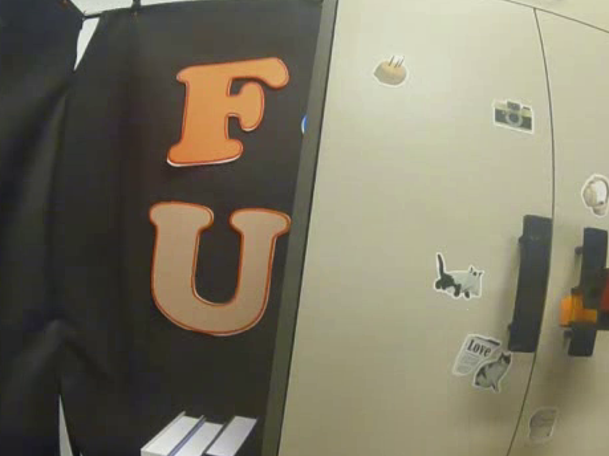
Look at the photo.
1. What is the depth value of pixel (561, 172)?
Depth: 42.6 centimeters.
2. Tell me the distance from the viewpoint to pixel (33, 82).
I'd say 90.6 centimeters.
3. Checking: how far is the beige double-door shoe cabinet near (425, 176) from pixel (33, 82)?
Looks like 104.1 centimeters.
